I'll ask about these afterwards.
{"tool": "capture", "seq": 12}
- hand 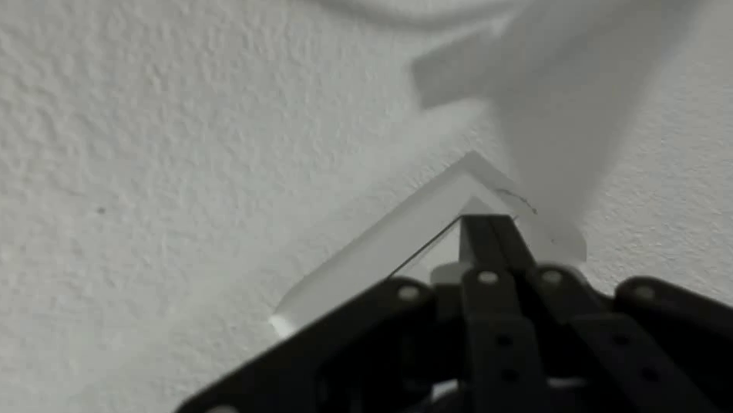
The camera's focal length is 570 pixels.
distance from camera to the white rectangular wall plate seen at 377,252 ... 22.7 cm.
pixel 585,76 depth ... 31.4 cm.
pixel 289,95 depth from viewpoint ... 17.3 cm.
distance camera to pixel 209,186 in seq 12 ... 17.2 cm.
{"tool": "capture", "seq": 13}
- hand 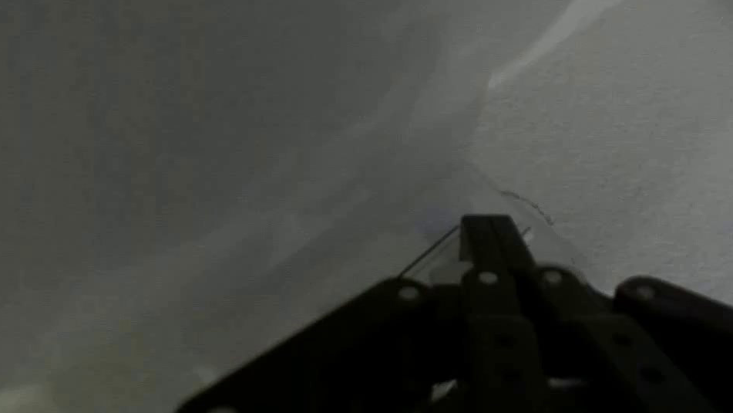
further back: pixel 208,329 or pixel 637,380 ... Pixel 208,329.
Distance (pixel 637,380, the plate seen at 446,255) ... 9.4 cm.
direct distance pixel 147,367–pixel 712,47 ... 28.5 cm.
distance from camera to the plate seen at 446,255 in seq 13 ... 17.8 cm.
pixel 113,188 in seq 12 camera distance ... 14.6 cm.
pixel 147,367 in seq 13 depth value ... 15.5 cm.
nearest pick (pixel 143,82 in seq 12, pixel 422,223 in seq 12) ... Pixel 143,82 in seq 12.
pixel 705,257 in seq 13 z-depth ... 20.1 cm.
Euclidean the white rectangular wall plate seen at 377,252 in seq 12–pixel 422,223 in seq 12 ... 2.4 cm.
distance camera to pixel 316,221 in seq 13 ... 18.9 cm.
